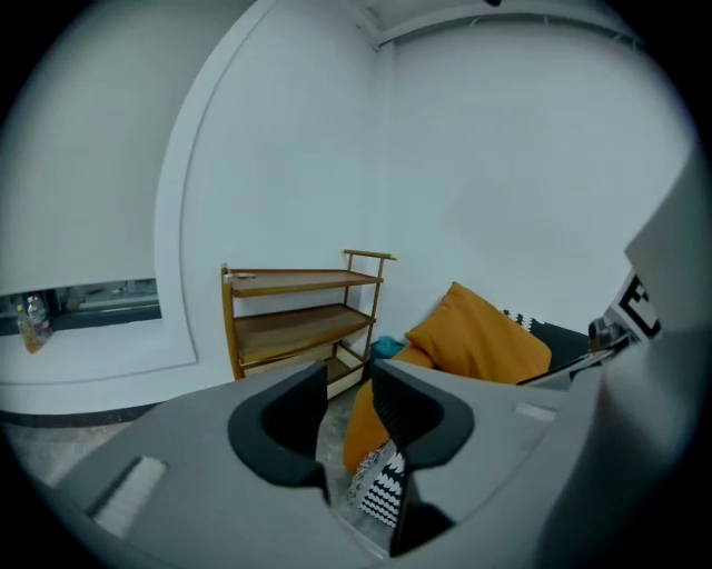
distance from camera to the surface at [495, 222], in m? Around 0.612 m.
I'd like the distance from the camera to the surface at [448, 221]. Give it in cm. Around 75.5 cm.
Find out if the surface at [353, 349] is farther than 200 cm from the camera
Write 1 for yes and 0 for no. 0
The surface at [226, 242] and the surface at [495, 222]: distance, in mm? Around 1160 mm.
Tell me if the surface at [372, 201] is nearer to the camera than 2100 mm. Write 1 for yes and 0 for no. 1
